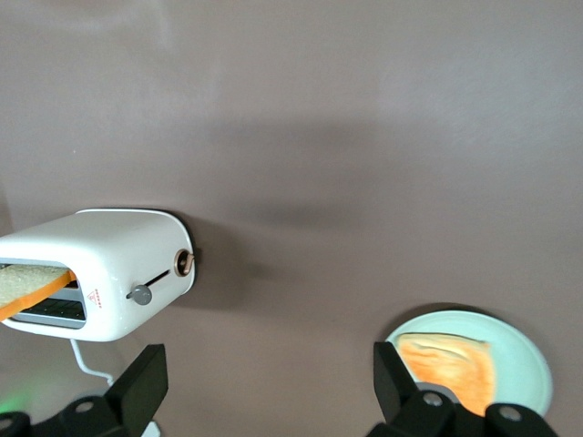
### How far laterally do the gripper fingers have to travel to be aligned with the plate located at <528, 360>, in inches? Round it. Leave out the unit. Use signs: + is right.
+11

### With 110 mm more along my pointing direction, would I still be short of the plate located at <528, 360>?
Yep.

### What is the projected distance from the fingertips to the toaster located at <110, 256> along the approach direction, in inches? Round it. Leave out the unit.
9

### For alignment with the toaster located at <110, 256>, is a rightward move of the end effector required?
Nope.

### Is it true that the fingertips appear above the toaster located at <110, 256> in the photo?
Nope.

